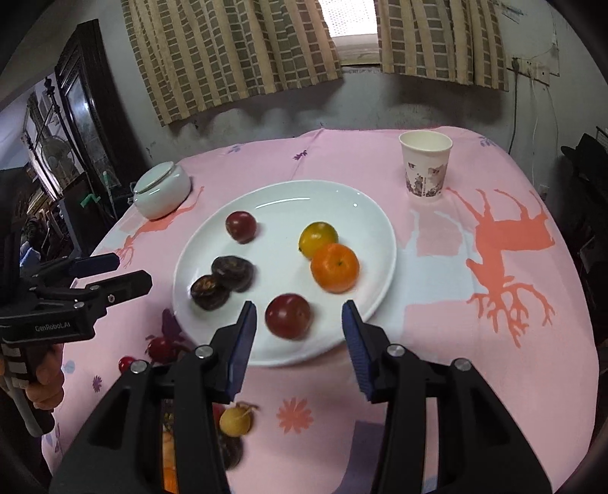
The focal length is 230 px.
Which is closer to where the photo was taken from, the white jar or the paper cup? paper cup
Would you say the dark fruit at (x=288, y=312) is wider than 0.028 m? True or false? true
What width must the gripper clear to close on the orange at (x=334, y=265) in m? 0.044
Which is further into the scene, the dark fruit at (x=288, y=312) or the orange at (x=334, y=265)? orange
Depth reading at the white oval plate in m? 0.325
